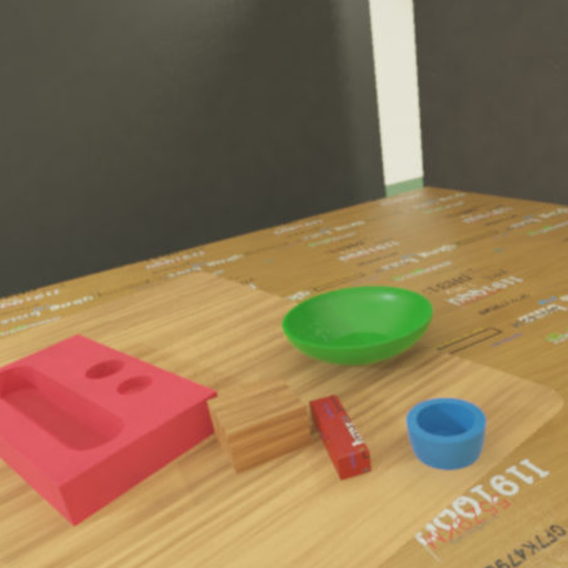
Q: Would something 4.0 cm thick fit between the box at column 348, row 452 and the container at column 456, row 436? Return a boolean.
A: false
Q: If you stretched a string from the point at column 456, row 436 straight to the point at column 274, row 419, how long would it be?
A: 9.0 cm
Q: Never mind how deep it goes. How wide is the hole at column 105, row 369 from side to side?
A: 2.6 cm
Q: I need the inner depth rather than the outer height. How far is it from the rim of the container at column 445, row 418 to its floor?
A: 1.6 cm
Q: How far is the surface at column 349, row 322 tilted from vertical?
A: 58°
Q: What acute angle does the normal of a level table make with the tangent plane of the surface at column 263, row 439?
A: 0°
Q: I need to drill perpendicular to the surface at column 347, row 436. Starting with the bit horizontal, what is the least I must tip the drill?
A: 90°
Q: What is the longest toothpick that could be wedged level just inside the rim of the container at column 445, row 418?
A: 2.9 cm
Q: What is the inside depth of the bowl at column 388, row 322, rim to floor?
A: 2.6 cm
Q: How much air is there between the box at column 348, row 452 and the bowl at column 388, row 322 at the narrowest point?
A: 3.1 cm
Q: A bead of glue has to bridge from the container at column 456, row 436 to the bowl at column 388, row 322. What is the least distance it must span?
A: 5.4 cm
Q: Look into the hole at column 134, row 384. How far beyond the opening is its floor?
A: 0.7 cm
